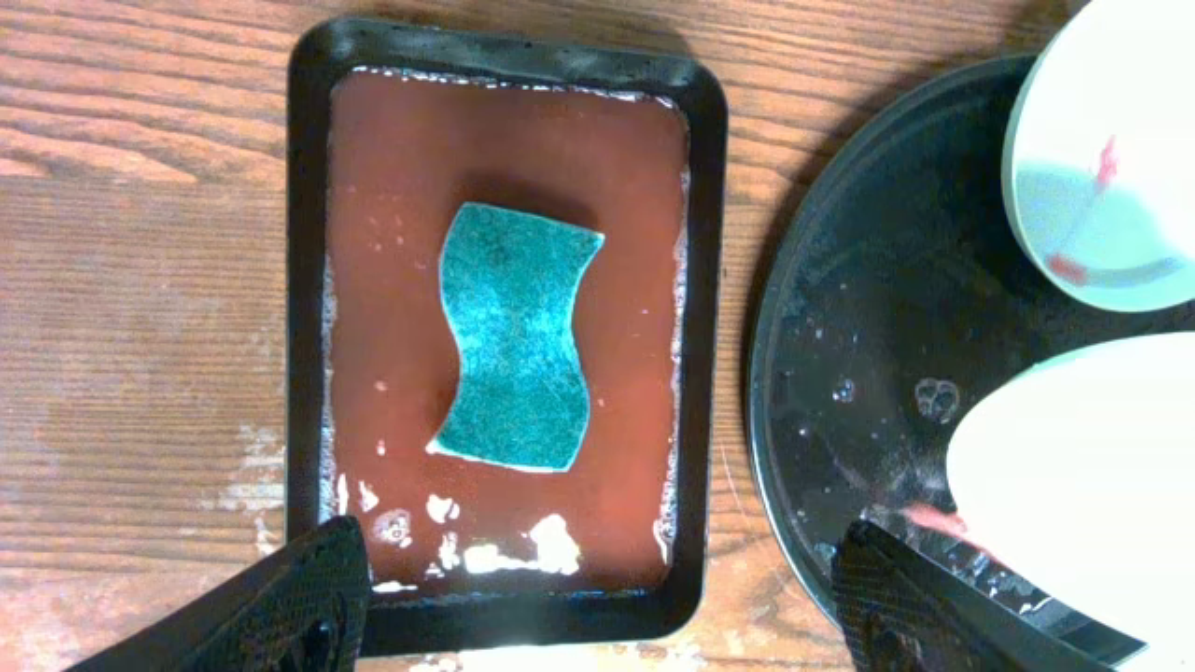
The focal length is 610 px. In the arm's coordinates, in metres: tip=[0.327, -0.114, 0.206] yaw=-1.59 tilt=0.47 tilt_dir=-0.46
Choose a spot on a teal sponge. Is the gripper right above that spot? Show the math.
Teal sponge: pixel (518, 336)
Spot straight below the gripper: (512, 389)
Error right in the picture ≈ 0.003 m
Error up in the picture ≈ 0.026 m
Picture right, in the arm's axes = (cos(yaw), sin(yaw)) = (cos(-1.59), sin(-1.59)) = (-0.019, -1.000)
Picture up, in the arm's axes = (-sin(yaw), cos(yaw)) = (1.000, -0.019)
Move = error right * picture right + error up * picture up = 0.003 * (-0.019, -1.000) + 0.026 * (1.000, -0.019) = (0.026, -0.003) m
New position = tip + move = (0.327, -0.114) + (0.026, -0.003) = (0.353, -0.117) m
Length of the move = sqrt(0.026^2 + (-0.003)^2) = 0.026 m
Lined up (within 0.02 m)? 0.026 >= 0.02, so no
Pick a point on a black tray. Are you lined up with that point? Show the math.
Black tray: pixel (878, 336)
Spot straight below the gripper: (512, 389)
Error right in the picture ≈ 0.198 m
Error up in the picture ≈ 0.026 m
Picture right, in the arm's axes = (cos(yaw), sin(yaw)) = (cos(-1.59), sin(-1.59)) = (-0.019, -1.000)
Picture up, in the arm's axes = (-sin(yaw), cos(yaw)) = (1.000, -0.019)
Move = error right * picture right + error up * picture up = 0.198 * (-0.019, -1.000) + 0.026 * (1.000, -0.019) = (0.022, -0.198) m
New position = tip + move = (0.327, -0.114) + (0.022, -0.198) = (0.349, -0.312) m
Length of the move = sqrt(0.022^2 + (-0.198)^2) = 0.199 m
Lined up (within 0.02 m)? 0.199 >= 0.02, so no
